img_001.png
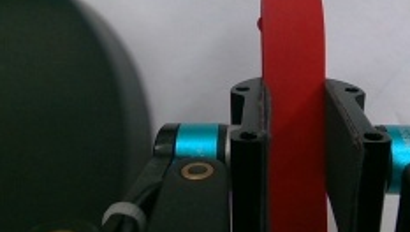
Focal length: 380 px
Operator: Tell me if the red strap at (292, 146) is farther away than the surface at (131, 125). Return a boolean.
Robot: false
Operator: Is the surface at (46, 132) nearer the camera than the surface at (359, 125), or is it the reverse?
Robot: the surface at (359, 125)
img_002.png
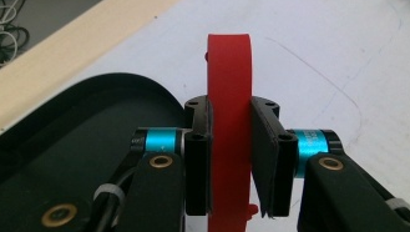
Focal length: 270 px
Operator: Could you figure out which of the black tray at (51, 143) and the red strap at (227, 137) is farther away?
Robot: the black tray
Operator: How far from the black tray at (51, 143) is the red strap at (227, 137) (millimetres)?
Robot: 229 millimetres
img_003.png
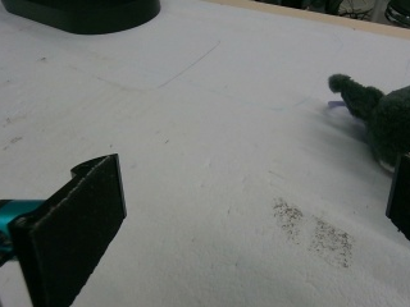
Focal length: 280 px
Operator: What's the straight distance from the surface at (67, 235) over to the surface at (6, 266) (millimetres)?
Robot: 136 millimetres
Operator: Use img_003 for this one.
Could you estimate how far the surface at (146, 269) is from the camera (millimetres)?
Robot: 156 millimetres
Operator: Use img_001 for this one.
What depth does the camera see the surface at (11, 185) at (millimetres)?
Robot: 148 millimetres
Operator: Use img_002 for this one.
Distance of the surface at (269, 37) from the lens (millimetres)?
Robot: 292 millimetres
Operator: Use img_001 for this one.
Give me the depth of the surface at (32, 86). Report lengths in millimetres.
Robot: 152 millimetres
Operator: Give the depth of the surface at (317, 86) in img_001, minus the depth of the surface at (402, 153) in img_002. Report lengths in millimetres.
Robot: -159 millimetres
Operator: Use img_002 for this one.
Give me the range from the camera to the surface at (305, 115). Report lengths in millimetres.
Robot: 259 millimetres
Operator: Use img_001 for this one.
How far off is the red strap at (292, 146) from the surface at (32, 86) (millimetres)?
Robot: 108 millimetres
